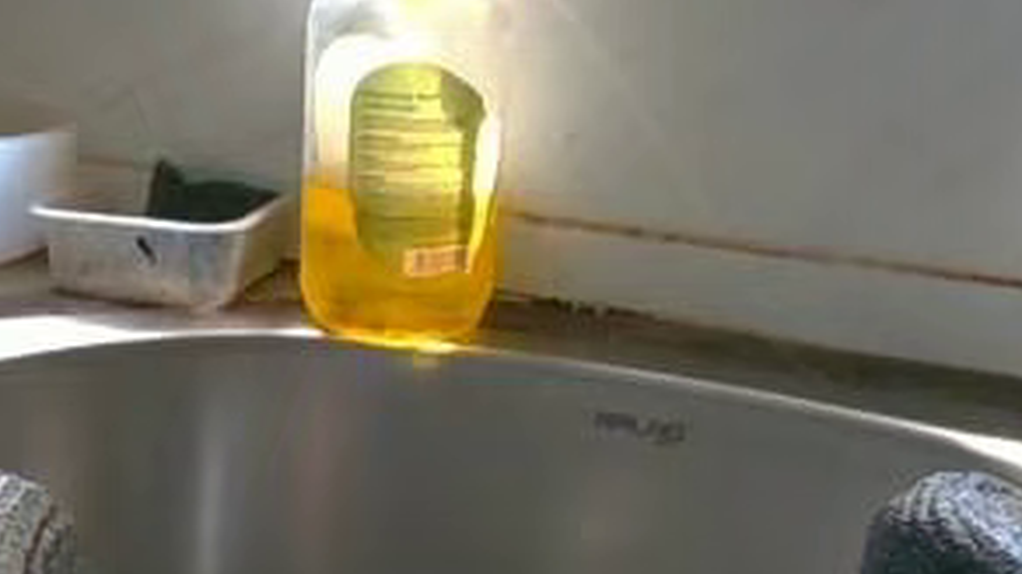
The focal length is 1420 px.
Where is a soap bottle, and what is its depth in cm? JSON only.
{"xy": [407, 19], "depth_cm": 45.3}
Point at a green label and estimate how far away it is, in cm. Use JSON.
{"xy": [414, 117], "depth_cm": 45.6}
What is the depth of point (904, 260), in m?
0.471
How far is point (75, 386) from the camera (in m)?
0.464
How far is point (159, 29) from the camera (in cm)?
56.9
